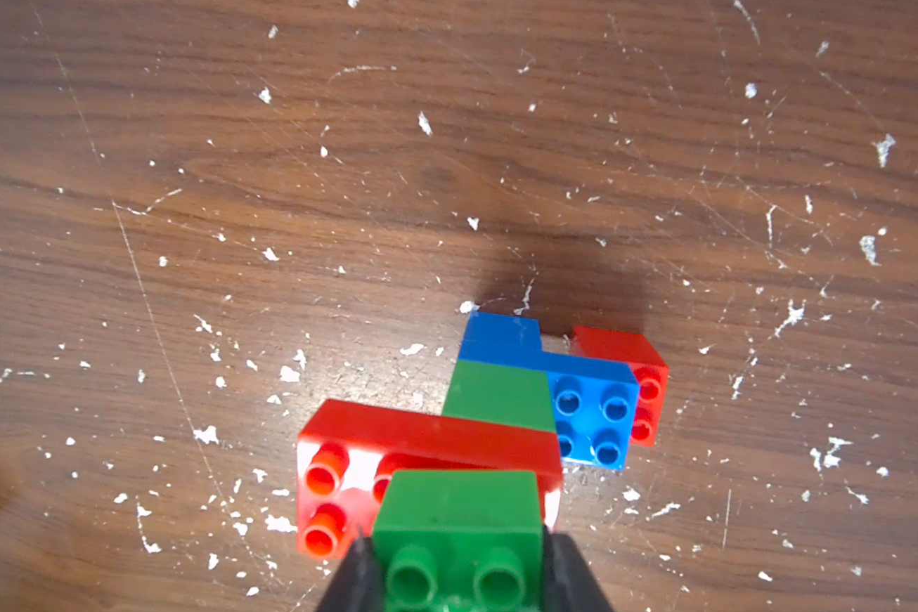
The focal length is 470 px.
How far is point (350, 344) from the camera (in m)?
0.230
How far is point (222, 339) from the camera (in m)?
0.238
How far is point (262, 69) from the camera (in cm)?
20.5
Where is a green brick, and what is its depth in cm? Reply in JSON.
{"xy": [493, 393], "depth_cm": 14.3}
